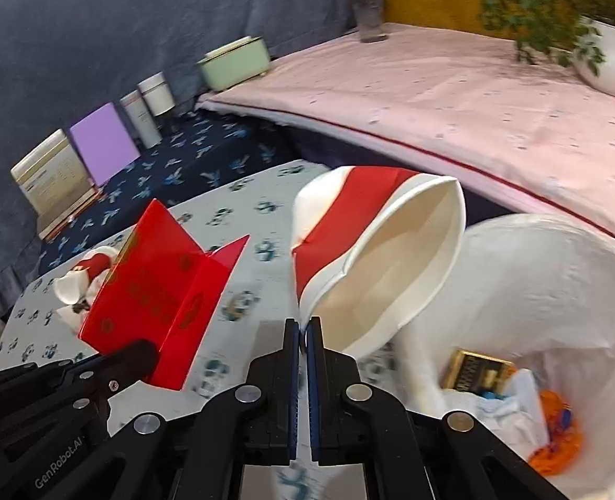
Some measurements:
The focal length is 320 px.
Report the depth value at the point at [521, 30]. Use millimeters. 381
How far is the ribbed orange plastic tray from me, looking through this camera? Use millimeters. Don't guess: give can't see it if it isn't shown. can't see it
Estimate the distance between the camera and the point at [132, 96]. Use millimeters. 802
Give the pixel coordinates of the gold box. Don't guess: give can't see it if it isn't shown. [480, 369]
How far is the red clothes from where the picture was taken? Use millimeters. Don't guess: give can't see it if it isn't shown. can't see it
